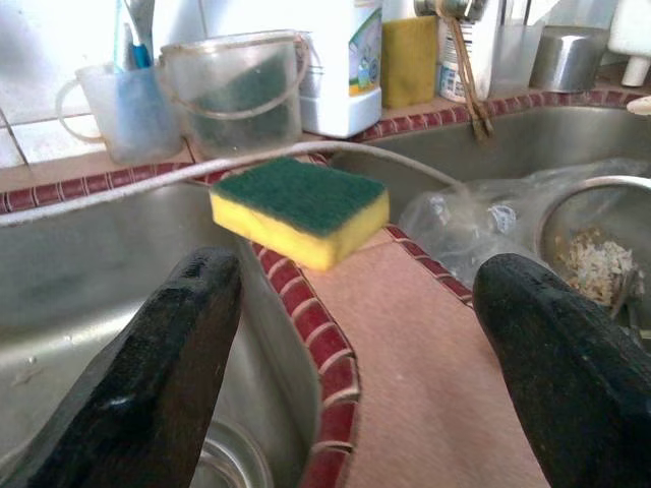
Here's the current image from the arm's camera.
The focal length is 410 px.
Measured from the camera, the green-and-yellow sponge at (301, 206) is 24 centimeters away.
The object referred to as the green-and-yellow sponge at (301, 206) is roughly 11 centimeters long.
